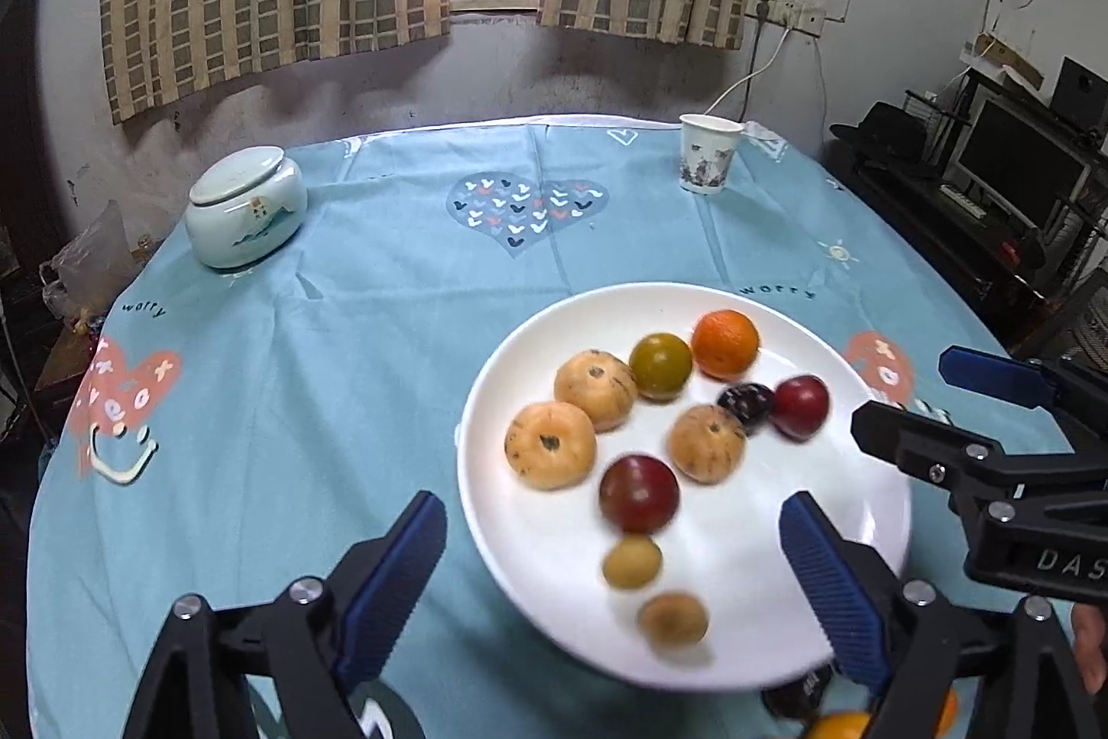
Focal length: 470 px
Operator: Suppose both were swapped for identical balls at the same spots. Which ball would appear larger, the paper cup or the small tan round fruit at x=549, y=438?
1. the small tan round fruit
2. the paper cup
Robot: 1
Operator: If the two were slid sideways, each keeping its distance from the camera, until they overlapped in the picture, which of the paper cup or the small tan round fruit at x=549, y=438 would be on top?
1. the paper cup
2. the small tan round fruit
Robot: 2
